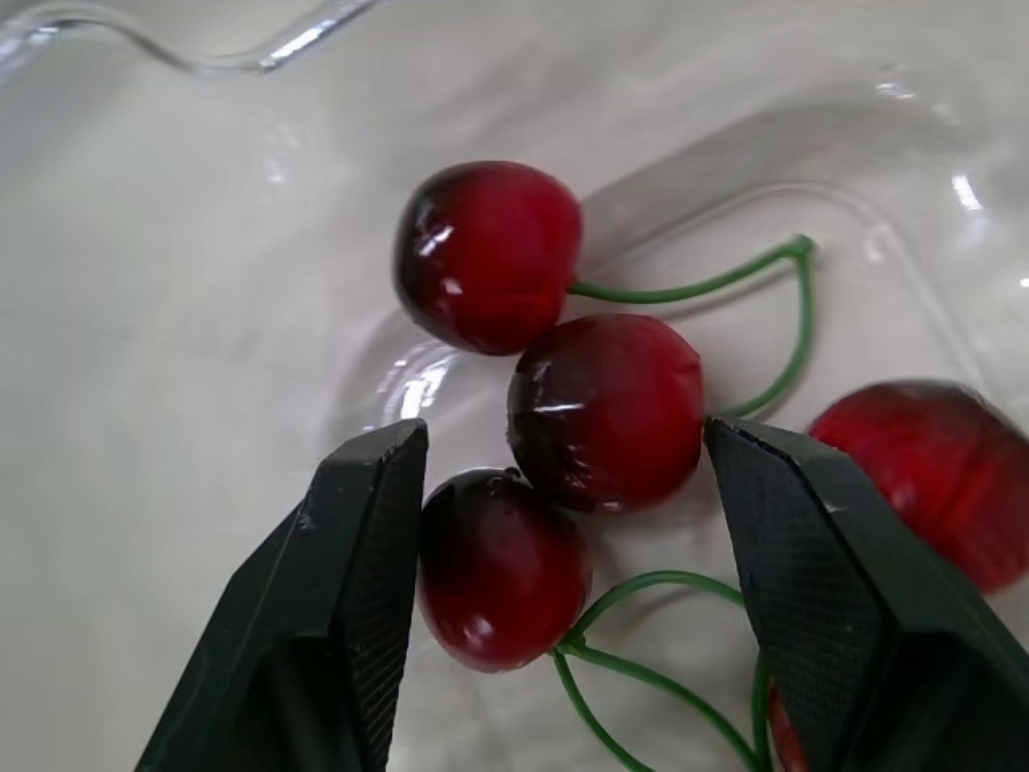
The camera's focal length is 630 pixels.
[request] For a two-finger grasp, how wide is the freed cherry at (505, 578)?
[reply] 0.030m.
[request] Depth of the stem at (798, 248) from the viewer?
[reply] 0.109m.
